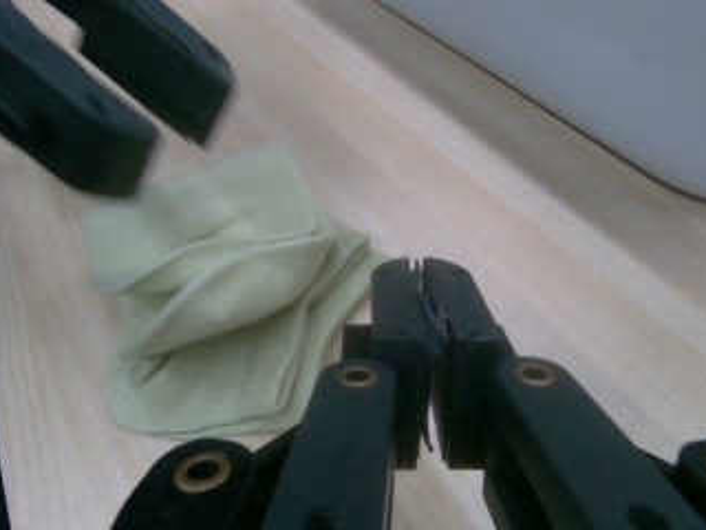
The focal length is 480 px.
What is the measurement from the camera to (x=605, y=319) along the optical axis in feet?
0.486

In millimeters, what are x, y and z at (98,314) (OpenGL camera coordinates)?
(-96, -19, -185)

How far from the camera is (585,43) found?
0.517 ft

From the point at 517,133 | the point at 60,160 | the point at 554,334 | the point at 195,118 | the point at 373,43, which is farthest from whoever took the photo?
the point at 373,43

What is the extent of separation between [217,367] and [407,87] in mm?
154

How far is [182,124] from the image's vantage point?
12.8 centimetres

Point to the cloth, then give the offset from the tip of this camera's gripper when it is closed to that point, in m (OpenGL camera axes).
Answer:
(226,299), offset (-0.052, -0.004, -0.037)

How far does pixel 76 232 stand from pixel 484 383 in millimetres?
202

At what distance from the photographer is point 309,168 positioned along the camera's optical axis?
0.687 feet

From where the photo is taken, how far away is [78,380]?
170 millimetres

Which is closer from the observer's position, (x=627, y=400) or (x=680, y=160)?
(x=627, y=400)

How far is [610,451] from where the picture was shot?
4.9 centimetres

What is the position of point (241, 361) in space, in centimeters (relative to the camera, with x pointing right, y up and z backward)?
(-3.7, -3.2, -16.3)

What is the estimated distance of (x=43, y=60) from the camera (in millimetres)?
93

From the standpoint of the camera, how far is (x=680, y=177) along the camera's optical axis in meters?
0.160

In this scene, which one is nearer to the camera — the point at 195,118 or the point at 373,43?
the point at 195,118

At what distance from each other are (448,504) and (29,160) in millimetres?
253

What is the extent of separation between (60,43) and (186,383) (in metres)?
0.270
